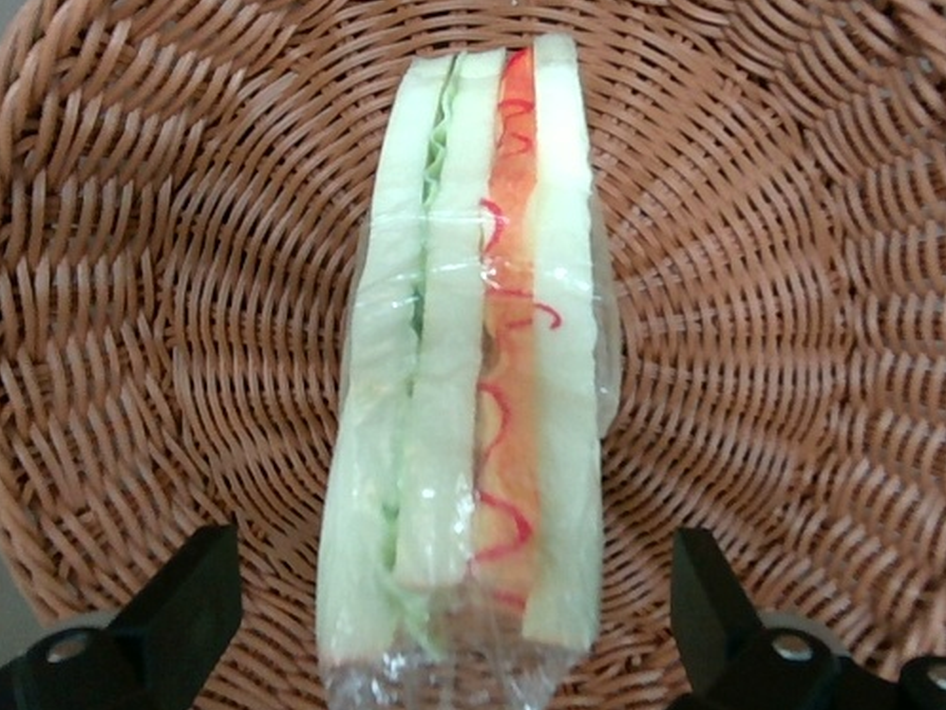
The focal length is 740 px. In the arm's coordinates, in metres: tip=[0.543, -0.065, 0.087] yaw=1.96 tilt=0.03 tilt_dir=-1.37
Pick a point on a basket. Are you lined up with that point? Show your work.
Basket: at (834, 194)
Going straight down, the gripper lands at: (461, 539)
Gap right in the image ≈ 0.106 m
Gap up in the image ≈ 0.074 m
Image right, in the arm's axes = (cos(yaw), sin(yaw)) = (cos(1.96), sin(1.96)) = (-0.379, 0.925)
Image up, in the arm's axes = (-sin(yaw), cos(yaw)) = (-0.925, -0.379)
Move = gap right × image right + gap up × image up = 0.106 × (-0.379, 0.925) + 0.074 × (-0.925, -0.379) = (-0.109, 0.070) m
New position = tip + move = (0.543, -0.065) + (-0.109, 0.070) = (0.434, 0.005) m
Distance to move = √((-0.109)² + 0.070²) = 0.130 m
Lined up (within 0.02 m)? 0.130 ≥ 0.02, so no
